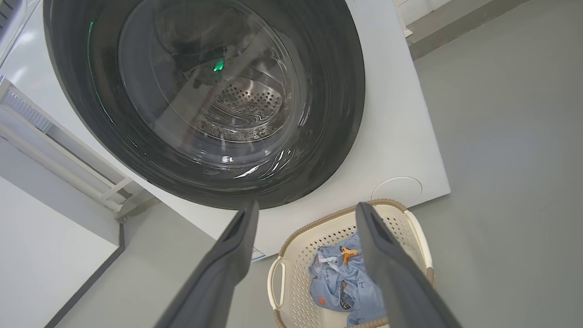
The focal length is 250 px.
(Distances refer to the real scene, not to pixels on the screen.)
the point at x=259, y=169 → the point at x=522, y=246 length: 472mm.
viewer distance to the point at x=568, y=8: 716mm.
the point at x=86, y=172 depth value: 1522mm.
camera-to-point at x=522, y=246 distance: 388mm.
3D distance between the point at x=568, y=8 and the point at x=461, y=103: 513mm.
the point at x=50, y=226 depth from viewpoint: 1297mm.
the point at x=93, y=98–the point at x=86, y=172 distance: 1485mm.
